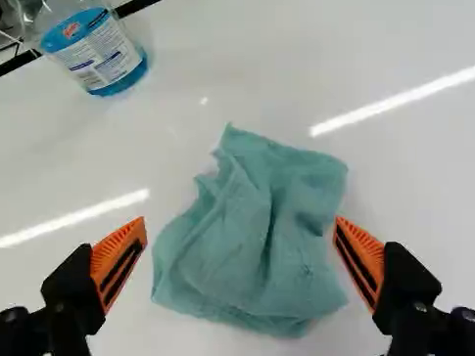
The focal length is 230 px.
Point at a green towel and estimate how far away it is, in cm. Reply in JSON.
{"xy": [241, 260], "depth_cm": 21.6}
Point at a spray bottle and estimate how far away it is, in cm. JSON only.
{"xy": [69, 22], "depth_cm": 27.4}
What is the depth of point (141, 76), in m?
0.380
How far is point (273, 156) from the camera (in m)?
0.264
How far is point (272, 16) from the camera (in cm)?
37.1
